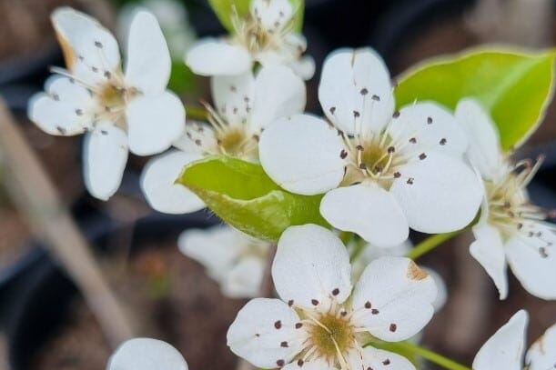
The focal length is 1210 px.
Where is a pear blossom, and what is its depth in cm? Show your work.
Position in the image: (374, 156)
Endpoints: (281, 118), (476, 211)
Apparent span = √((476 − 281)² + (211 − 118)²) = 216 px
True span ≈ 2.8 cm
Distance = focal length × true span ÷ apparent span = 1210 × 2.8 ÷ 216 = 15.7 cm
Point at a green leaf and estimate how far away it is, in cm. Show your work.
Position in the image: (490, 85)
Endpoints: (399, 78), (553, 91)
Apparent span = √((553 − 399)² + (91 − 78)²) = 155 px
True span ≈ 2.2 cm
Distance = focal length × true span ÷ apparent span = 1210 × 2.2 ÷ 155 = 17.2 cm
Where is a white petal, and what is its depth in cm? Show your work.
Position in the image: (438, 193)
Endpoints: (392, 185), (481, 200)
Apparent span = √((481 − 392)² + (200 − 185)²) = 90 px
True span ≈ 1.2 cm
Distance = focal length × true span ÷ apparent span = 1210 × 1.2 ÷ 90 = 16.1 cm
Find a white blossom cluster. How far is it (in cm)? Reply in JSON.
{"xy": [321, 286], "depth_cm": 15.6}
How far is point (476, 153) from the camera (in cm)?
16.4
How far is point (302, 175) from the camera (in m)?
0.15
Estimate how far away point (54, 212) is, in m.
0.23
